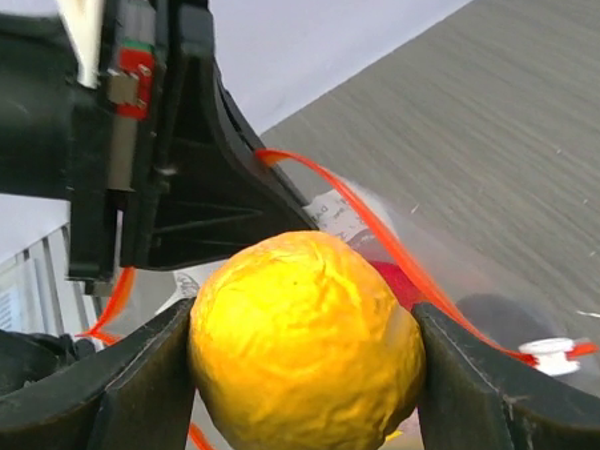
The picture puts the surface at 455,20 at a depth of 0.679 m.
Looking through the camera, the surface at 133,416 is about 0.093 m away.
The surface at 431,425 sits 0.121 m from the camera.
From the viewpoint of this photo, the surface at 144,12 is 0.144 m away.
